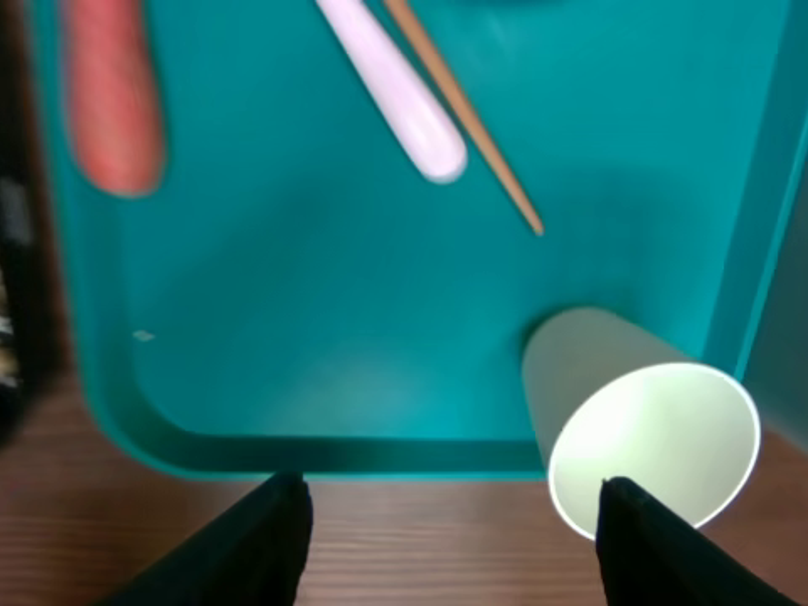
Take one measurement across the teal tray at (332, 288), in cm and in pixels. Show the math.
True size ≈ 30.1 cm
Edge pixels: (61, 239), (780, 239)
Size in the image = 780 − 61 = 719 px
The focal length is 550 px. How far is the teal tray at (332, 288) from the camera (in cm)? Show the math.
Distance = focal length × true size ÷ size in the image = 550 × 30.1 ÷ 719 = 23.0 cm
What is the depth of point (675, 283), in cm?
26.3
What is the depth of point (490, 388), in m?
0.27
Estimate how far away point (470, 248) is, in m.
0.24
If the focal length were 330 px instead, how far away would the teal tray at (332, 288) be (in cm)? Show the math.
Distance = focal length × true size ÷ size in the image = 330 × 30.1 ÷ 719 = 13.8 cm
